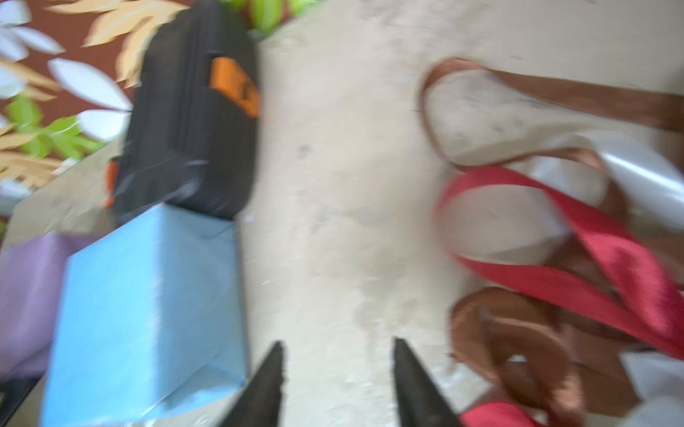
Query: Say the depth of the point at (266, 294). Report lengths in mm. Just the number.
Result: 221
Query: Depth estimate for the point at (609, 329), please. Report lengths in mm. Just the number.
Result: 125
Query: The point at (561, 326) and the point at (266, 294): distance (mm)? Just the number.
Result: 204
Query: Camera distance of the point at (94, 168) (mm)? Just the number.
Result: 429
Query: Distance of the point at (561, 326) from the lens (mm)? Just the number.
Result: 126
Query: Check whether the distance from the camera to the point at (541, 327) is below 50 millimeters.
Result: no
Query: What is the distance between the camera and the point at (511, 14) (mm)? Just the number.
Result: 199
